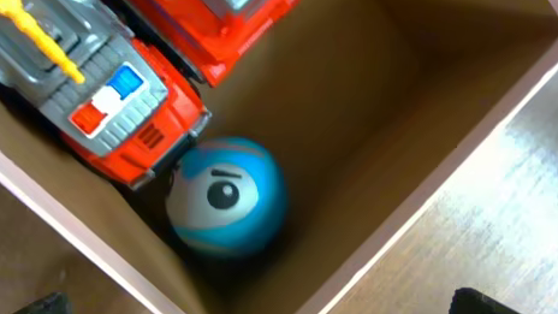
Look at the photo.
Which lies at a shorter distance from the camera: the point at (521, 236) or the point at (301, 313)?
point at (301, 313)
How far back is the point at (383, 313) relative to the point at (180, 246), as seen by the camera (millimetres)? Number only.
43
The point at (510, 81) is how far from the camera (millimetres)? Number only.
158
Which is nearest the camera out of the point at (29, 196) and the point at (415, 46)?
point at (29, 196)
